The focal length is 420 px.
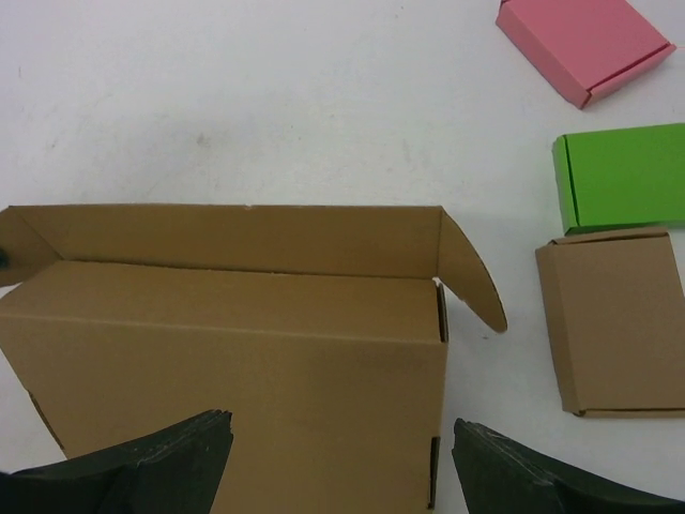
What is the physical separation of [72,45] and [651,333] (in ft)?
2.15

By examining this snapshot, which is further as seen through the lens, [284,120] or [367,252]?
[284,120]

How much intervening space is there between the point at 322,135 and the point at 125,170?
0.21m

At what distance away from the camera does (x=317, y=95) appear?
0.42 metres

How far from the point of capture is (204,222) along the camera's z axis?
9.09 inches

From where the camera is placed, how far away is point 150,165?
1.436 ft

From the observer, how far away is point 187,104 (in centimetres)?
44.7

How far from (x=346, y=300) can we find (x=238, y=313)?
2.24 inches

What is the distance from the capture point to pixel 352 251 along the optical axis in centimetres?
23.0

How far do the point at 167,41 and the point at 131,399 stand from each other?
405 mm

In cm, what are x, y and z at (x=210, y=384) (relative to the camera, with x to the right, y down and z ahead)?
(-7.1, 7.1, 22.9)

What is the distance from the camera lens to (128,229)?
0.805ft

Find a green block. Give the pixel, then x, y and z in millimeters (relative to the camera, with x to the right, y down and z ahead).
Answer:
(621,177), at (215, -60, 319)

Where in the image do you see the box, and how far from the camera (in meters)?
(225, 353), 0.215 meters

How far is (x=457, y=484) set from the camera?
1.029ft

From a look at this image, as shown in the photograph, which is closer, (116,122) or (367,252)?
(367,252)

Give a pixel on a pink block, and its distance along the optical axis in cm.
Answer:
(583, 43), 34.8 cm

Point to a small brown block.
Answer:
(615,321)

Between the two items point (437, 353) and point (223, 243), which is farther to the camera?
point (223, 243)

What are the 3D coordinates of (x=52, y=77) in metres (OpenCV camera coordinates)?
(-0.342, -0.211, 0.494)

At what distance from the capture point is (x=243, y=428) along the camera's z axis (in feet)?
0.81
